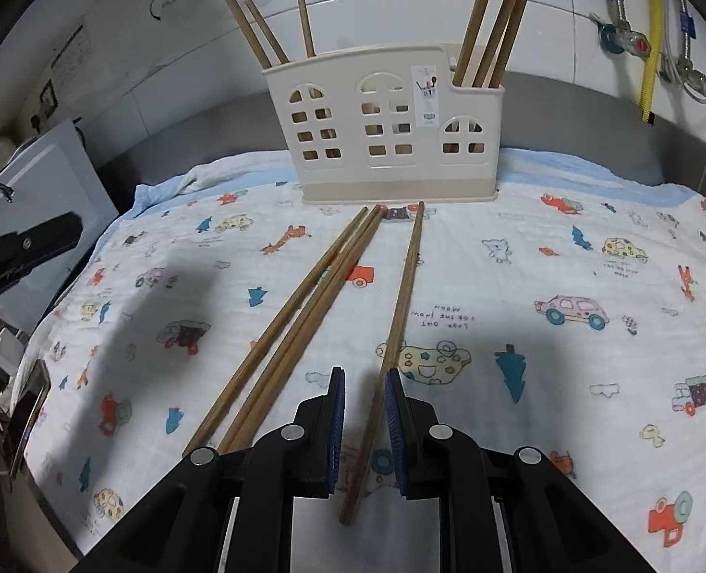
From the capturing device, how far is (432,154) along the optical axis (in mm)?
224

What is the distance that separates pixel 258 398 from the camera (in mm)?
151

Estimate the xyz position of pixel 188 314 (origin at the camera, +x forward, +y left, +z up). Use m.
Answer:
(0.211, 0.133, -0.021)

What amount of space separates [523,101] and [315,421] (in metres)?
0.379

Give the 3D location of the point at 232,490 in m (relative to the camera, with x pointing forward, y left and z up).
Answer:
(0.062, 0.034, -0.055)

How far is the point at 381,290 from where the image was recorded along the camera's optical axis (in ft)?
0.633

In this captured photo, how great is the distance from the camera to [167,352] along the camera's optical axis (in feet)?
0.617

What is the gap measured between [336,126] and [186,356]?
21.4cm

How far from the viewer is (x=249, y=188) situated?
0.349 meters

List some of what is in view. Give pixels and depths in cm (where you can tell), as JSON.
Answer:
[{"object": "cream plastic utensil holder", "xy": [382, 135], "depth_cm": 21.9}, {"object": "white appliance", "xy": [41, 193]}, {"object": "single chopstick", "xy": [401, 313], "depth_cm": 17.5}, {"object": "printed cloth", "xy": [554, 265], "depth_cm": 18.1}]

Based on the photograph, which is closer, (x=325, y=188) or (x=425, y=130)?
(x=425, y=130)

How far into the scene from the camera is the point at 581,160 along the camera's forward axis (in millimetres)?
277

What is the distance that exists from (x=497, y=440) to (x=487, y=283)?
0.102 meters

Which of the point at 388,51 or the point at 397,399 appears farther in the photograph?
the point at 388,51

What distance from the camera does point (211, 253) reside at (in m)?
0.263

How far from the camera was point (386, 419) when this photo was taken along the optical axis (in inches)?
5.27

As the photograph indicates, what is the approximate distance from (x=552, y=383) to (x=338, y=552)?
0.137 meters

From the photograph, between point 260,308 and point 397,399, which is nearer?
point 397,399
